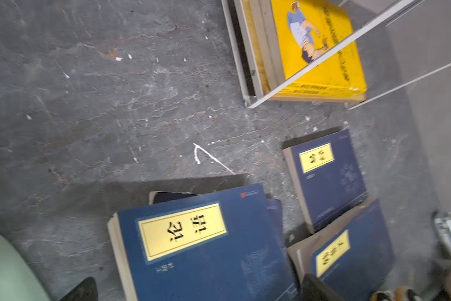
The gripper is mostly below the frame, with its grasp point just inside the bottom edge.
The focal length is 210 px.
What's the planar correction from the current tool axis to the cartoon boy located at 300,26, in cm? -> right 15.1, then up 13.0
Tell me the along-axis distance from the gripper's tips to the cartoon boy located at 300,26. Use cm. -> 29.7
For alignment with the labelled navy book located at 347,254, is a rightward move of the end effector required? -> Yes.
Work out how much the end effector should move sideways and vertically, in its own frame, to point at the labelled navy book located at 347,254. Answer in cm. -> right 23.3, then down 16.5
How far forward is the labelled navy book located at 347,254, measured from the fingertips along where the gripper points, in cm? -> 17.2
